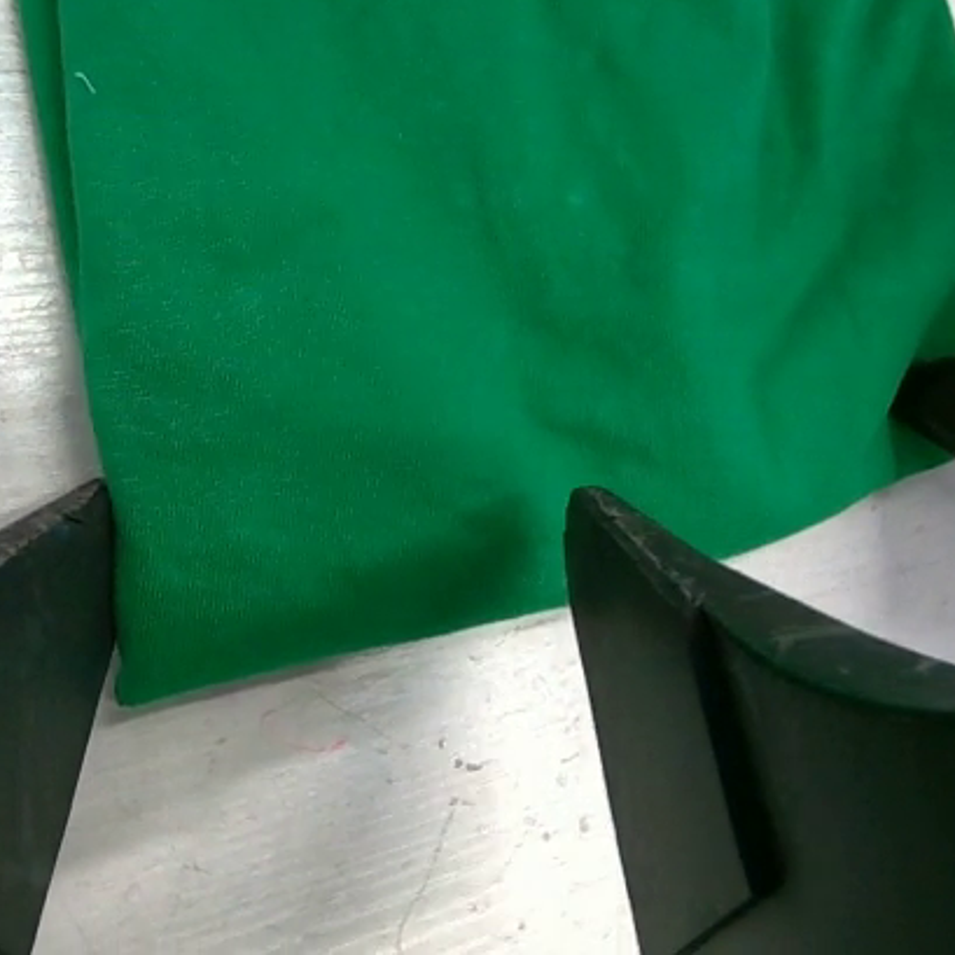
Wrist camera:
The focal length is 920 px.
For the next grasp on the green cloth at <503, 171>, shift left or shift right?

right

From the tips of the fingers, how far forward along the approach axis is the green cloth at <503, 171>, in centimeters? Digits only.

6.1

